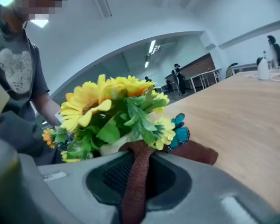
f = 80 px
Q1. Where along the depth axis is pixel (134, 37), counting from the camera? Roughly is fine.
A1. roughly 154 cm

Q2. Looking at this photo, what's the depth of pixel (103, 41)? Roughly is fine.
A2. roughly 153 cm

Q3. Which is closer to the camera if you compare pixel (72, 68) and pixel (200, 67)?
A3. pixel (72, 68)

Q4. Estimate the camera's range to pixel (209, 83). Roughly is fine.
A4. roughly 262 cm

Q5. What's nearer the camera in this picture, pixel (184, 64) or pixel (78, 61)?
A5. pixel (78, 61)

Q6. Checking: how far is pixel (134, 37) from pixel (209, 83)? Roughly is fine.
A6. roughly 331 cm

